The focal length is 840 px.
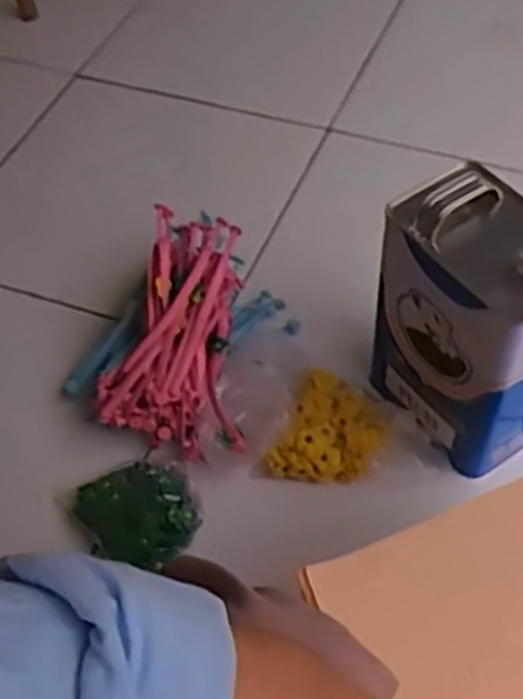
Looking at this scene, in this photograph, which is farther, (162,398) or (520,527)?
(162,398)

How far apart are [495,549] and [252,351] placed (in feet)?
1.46

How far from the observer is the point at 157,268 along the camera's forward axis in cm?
82.0

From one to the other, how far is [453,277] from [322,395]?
20.2cm

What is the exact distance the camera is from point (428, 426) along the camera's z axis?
31.77 inches

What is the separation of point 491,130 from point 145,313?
0.97 metres

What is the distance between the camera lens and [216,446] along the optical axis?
80.4cm

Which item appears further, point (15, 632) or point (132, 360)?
point (132, 360)

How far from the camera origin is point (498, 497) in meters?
0.53

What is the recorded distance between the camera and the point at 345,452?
0.81m

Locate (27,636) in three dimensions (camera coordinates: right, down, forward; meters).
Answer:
(-0.065, 0.079, 0.226)

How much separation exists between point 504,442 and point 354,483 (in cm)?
14.8

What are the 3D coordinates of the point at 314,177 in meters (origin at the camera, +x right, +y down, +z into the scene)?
(0.067, -0.215, 1.077)

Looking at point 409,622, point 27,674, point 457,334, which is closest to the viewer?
point 27,674

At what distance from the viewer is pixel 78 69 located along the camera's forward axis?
1.20 metres

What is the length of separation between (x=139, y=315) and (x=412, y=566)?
0.43 metres

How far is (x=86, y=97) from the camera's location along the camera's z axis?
117.2cm

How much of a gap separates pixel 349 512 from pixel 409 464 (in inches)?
2.99

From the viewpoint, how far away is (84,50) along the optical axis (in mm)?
1203

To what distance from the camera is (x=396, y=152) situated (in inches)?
41.66

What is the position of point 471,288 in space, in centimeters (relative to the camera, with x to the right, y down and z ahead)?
(16.6, -4.7, 66.7)

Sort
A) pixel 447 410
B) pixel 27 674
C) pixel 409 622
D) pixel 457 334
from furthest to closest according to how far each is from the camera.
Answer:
pixel 447 410 > pixel 457 334 > pixel 409 622 > pixel 27 674

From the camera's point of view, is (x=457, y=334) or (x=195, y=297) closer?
(x=457, y=334)
